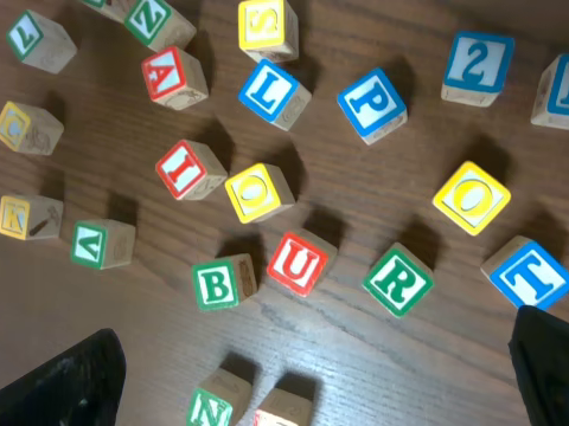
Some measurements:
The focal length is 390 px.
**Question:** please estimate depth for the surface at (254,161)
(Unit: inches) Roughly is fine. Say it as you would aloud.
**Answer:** eleven inches

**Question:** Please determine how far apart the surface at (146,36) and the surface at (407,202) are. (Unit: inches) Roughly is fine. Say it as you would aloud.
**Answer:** eight inches

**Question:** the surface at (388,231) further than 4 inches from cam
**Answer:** yes

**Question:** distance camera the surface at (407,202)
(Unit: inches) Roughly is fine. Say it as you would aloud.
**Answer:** nine inches

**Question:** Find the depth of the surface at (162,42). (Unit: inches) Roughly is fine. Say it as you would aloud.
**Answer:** eleven inches

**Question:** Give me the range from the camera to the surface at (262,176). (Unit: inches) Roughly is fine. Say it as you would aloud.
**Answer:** nine inches

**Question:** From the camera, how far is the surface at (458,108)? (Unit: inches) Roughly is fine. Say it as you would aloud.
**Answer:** nine inches

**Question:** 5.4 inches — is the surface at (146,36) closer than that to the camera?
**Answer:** no

